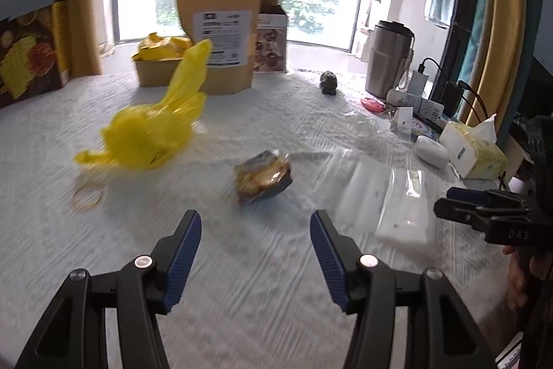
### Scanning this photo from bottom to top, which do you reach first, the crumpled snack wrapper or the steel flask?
the crumpled snack wrapper

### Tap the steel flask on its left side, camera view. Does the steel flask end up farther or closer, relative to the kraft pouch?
farther

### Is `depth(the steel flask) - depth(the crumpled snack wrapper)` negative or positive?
positive

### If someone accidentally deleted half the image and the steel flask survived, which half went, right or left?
left

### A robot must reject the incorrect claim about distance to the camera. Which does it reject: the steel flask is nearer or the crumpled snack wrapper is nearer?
the steel flask is nearer

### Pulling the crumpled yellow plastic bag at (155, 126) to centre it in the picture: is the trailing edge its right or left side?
left

